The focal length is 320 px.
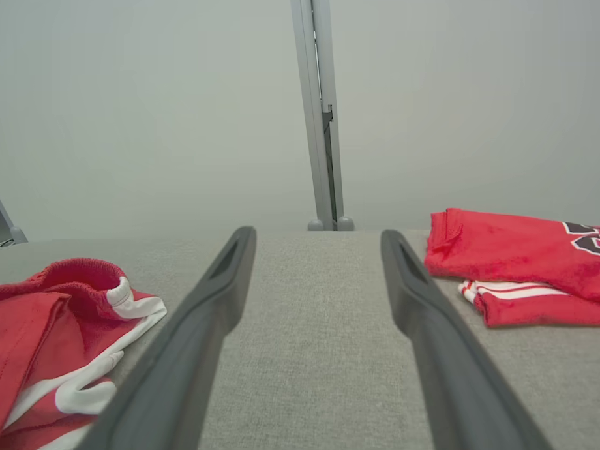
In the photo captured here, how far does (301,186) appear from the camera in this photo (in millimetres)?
714

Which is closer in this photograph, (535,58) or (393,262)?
(393,262)

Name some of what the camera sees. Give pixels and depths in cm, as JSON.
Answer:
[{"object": "garment", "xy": [17, 353], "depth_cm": 21.9}, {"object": "jersey", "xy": [557, 269], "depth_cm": 26.4}]

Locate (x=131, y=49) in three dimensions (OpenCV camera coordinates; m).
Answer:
(-0.350, -0.366, 0.665)

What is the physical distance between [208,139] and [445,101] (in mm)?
501

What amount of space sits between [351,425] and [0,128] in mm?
1106

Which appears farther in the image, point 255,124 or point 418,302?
point 255,124

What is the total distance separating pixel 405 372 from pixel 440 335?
0.183 m

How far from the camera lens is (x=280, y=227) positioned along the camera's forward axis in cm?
77.5

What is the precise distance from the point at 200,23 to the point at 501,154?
641 millimetres

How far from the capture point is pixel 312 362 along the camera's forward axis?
24.3 cm

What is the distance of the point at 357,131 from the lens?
644mm

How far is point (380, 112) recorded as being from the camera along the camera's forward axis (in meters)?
0.616

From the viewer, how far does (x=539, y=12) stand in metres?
0.483

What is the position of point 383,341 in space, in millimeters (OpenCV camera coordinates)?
(66, 93, 250)

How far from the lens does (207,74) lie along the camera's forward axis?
0.652 meters

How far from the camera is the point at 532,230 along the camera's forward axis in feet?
1.039

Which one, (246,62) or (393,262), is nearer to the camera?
(393,262)
